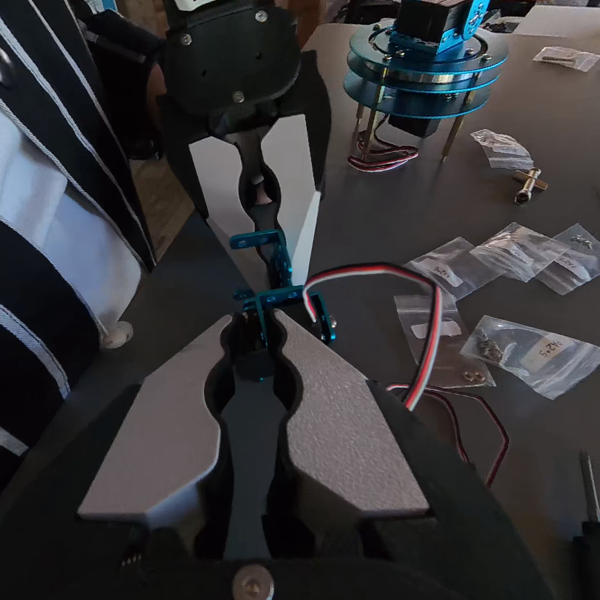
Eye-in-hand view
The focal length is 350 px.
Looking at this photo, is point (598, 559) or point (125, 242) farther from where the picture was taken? Point (125, 242).
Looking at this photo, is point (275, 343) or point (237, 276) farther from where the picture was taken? Point (237, 276).
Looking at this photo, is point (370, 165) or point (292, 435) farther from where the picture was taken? Point (370, 165).
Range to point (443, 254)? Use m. Approx. 0.267 metres.
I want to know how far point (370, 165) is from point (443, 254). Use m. Approx. 0.114 metres.
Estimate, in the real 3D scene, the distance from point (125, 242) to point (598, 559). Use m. Approx. 0.283 metres.
